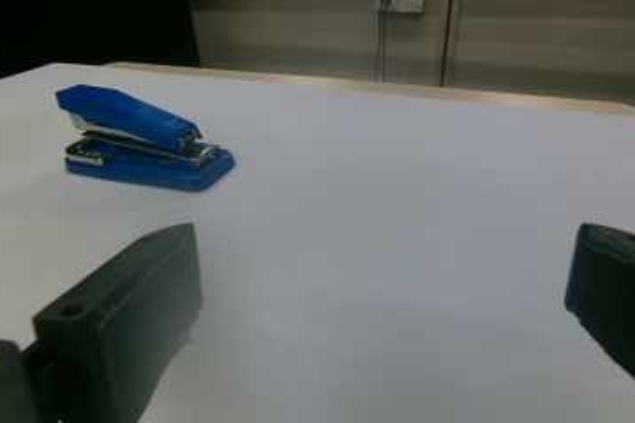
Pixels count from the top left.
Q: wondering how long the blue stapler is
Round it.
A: 0.12 meters
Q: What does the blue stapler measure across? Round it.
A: 0.06 meters
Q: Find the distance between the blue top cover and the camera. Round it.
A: 0.27 meters
